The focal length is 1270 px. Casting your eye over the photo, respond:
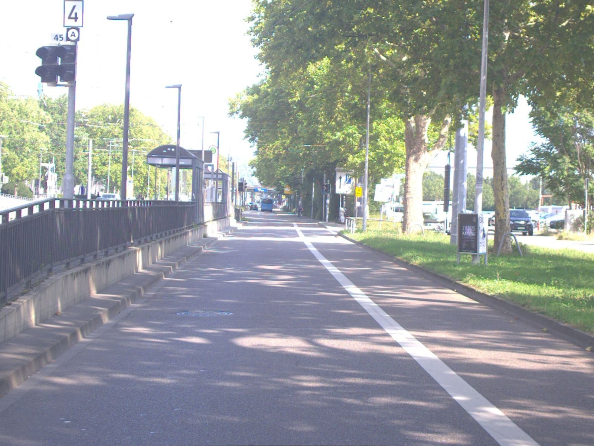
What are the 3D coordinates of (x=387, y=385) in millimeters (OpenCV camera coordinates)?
(757, 1350, 10689)

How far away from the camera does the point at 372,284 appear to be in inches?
930

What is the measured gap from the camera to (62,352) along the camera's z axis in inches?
482

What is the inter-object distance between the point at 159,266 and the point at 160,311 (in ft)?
29.3

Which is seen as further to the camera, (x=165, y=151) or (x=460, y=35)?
(x=165, y=151)

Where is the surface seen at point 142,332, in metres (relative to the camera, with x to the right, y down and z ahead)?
(-1.80, 1.27, 14.83)

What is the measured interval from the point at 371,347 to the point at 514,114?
23.1 meters

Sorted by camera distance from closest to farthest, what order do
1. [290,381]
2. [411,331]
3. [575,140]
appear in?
[290,381] → [411,331] → [575,140]

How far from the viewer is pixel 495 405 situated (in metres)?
9.65

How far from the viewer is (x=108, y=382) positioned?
420 inches

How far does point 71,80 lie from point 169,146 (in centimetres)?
2845

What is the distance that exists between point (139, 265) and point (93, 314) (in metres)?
8.08

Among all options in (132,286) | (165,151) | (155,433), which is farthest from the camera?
(165,151)

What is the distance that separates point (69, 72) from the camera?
1856 cm

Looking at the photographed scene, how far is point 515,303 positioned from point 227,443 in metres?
11.0

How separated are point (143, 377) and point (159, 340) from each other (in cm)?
292

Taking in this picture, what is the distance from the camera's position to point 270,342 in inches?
547

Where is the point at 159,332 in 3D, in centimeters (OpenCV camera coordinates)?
(-161, 127, 1488)

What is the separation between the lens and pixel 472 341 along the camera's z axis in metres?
14.3

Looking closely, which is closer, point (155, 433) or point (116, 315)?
point (155, 433)

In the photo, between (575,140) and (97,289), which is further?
(575,140)

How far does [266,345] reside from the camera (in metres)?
13.3

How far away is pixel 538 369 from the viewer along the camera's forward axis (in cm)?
1169
